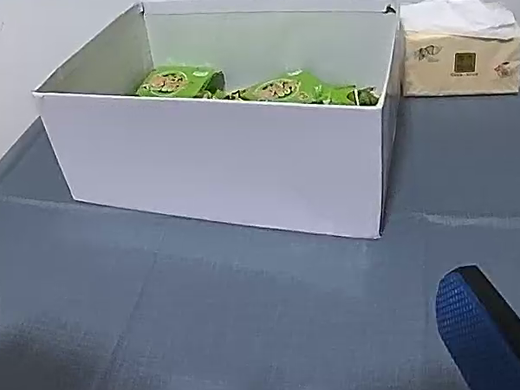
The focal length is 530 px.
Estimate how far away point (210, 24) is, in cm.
57.1
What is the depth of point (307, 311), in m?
0.349
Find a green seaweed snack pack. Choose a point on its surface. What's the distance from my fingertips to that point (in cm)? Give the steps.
Where the fingertips would meet: at (215, 267), depth ~ 12.9 cm
Green seaweed snack pack: at (179, 81), depth ~ 57.4 cm
Ahead = object depth - fingertip depth = 57.4 - 12.9 = 44.5 cm
Right of the fingertips ~ -3.4 cm
Down from the fingertips ~ -7.8 cm
Distance = sqrt(ahead**2 + right**2 + down**2) = sqrt(44.5**2 + (-3.4)**2 + (-7.8)**2) = 45.3 cm
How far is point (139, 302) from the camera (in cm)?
38.1
